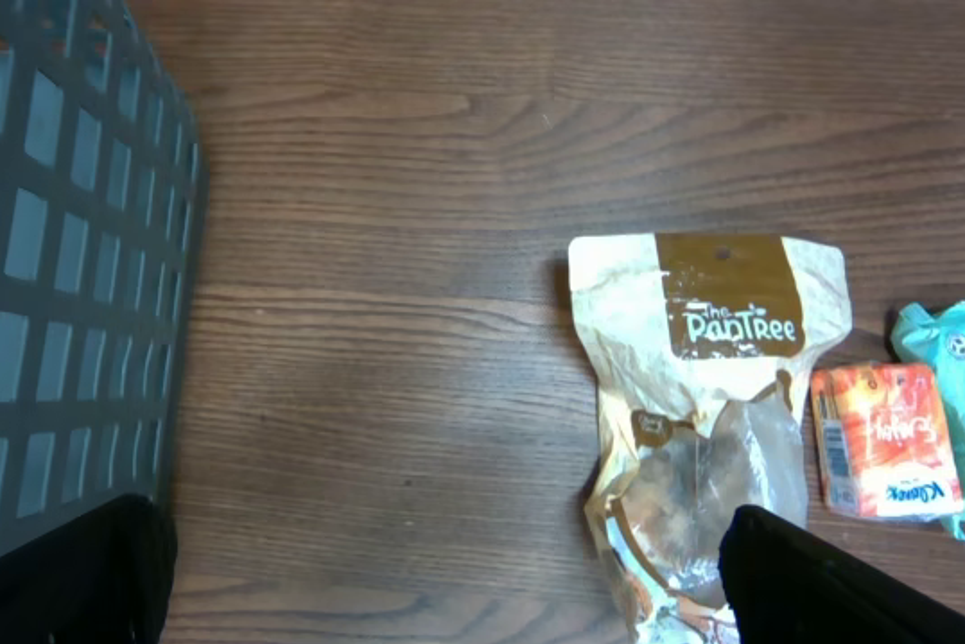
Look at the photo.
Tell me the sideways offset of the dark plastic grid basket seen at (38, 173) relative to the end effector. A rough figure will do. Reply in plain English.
12 centimetres to the left, more or less.
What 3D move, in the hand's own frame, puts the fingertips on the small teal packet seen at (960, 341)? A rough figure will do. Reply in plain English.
You'd move 27 centimetres to the right, 7 centimetres down and 19 centimetres forward.
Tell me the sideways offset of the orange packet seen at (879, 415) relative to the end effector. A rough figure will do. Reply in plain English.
22 centimetres to the right, more or less.
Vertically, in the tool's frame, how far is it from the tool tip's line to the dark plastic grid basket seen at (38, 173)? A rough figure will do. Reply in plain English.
A correction of 4 centimetres up.
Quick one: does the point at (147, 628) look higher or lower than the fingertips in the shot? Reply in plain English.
In the shot, the point at (147, 628) appears lower than the fingertips.
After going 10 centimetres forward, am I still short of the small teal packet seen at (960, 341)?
yes
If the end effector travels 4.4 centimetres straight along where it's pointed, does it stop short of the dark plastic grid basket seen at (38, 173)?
yes
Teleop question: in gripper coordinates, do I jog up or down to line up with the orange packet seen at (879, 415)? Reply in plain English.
To aim directly at the orange packet seen at (879, 415), the end effector must shift, in its own frame, down.
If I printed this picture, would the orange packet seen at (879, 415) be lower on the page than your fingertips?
No.
